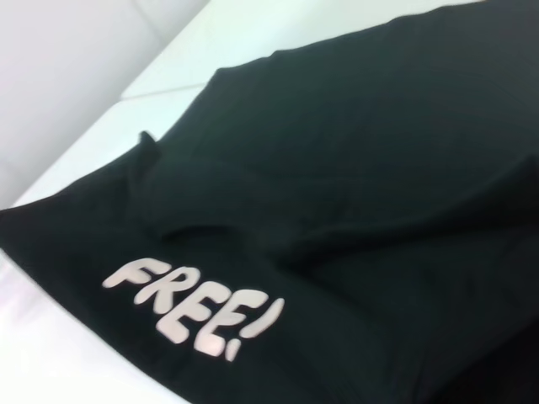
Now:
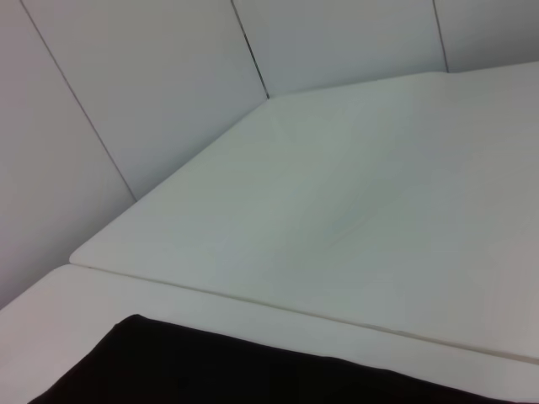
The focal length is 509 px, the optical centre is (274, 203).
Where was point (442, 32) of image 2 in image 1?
out of view
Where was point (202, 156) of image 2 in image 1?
out of view
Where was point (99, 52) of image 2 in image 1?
out of view
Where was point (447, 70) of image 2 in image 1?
out of view
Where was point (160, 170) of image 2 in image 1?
[190, 14]
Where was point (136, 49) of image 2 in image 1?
out of view
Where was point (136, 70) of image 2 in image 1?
out of view
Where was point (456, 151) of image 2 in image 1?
out of view
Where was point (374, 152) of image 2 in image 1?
out of view
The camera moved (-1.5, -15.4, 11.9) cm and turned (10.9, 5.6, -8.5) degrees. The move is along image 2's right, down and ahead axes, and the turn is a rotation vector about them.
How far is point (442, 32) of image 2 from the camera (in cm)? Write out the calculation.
Match in image 1: out of view, so can't triangulate
Depth by eye ≈ 87.6 cm
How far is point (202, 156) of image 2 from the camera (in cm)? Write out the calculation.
Match in image 1: out of view, so can't triangulate
Depth by eye ≈ 99.9 cm
